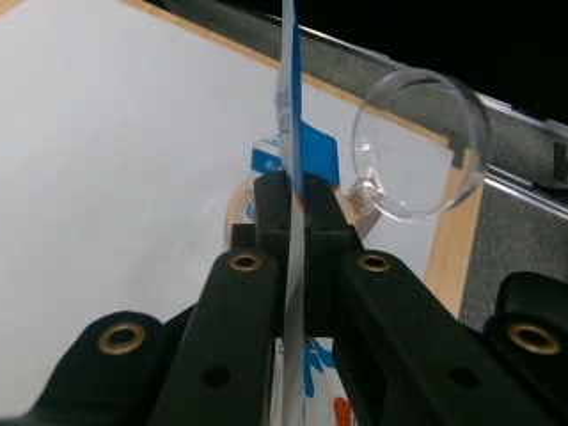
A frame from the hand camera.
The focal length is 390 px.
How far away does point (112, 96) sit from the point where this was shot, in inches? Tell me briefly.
From the lens, point (112, 96) is about 15 inches away.

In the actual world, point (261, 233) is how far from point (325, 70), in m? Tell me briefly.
The vector from point (261, 233) to point (325, 70) has a length of 1.37 metres.

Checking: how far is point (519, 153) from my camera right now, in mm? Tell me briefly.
Point (519, 153) lies at roughly 1414 millimetres from the camera.

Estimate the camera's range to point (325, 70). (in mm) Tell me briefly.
From the lens, point (325, 70) is about 1350 millimetres away.

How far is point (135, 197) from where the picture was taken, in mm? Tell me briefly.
Point (135, 197) sits 323 millimetres from the camera.

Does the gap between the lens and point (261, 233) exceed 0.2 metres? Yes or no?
no

